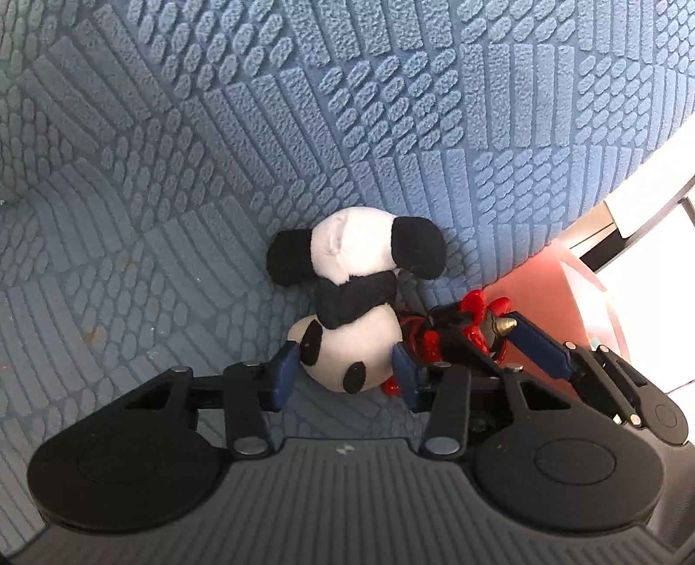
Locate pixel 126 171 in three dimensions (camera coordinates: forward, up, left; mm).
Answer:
(135, 54, 117)

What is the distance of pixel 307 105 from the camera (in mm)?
132

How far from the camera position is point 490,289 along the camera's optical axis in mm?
250

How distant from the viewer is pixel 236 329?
7.00 inches

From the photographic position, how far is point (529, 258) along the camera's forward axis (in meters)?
0.23

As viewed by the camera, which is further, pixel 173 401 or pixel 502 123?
pixel 502 123

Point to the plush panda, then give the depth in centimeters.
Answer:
(348, 304), 15.8 centimeters

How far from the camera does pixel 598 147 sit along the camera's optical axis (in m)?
0.14

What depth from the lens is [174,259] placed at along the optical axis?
0.545 feet

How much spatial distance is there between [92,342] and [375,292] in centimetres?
14.9

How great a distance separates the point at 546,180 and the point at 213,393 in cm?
20.0

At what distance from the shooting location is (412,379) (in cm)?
10.8

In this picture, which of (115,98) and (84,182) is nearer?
(115,98)

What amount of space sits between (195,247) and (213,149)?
0.193ft

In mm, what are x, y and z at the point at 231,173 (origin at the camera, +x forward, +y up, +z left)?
(156, 53, 62)

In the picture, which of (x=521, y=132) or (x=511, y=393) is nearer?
(x=511, y=393)

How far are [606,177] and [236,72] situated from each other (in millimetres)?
219

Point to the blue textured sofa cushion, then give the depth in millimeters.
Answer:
(391, 108), 136 millimeters

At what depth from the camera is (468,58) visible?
0.373 ft
